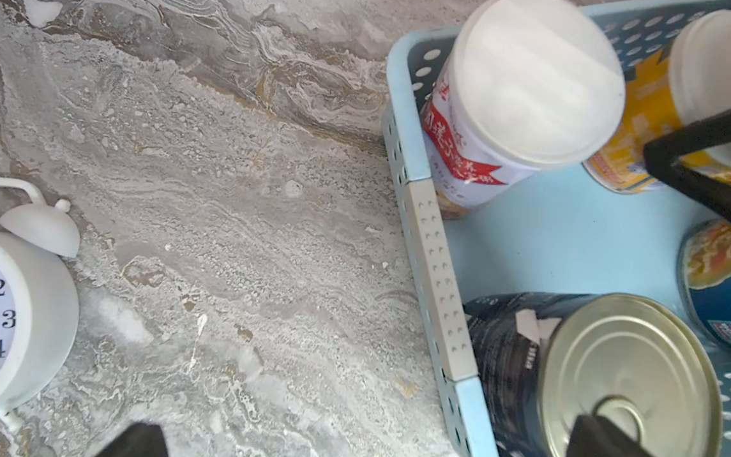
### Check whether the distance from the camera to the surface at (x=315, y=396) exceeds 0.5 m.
no

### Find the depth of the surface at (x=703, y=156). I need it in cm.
Its depth is about 16.8 cm.

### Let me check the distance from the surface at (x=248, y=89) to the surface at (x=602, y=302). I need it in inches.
Just about 8.5 in.

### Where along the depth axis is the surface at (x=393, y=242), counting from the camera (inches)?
Estimated at 10.3 in.

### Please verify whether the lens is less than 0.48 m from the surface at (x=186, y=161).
yes

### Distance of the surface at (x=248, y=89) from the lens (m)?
It's roughly 0.258 m from the lens.

